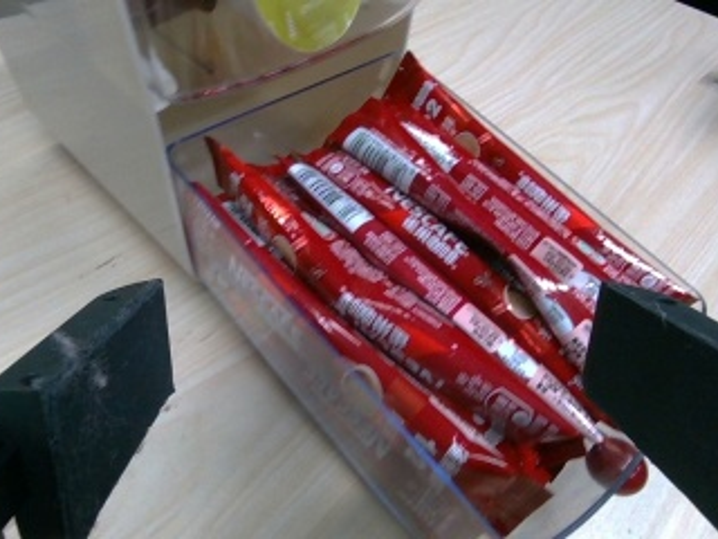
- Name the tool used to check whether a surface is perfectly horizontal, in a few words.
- A spirit level
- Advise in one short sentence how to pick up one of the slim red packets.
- Grip one packet gently around its middle and lift it straight up so it doesn't tear or drag the others.
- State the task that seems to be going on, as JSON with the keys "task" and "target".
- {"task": "reaching toward an open drawer, likely to grasp a packet or move the drawer", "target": "drawer of red stick packets"}
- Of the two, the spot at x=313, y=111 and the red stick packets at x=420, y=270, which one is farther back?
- The spot at x=313, y=111.
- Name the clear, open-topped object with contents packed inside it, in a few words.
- A transparent plastic drawer
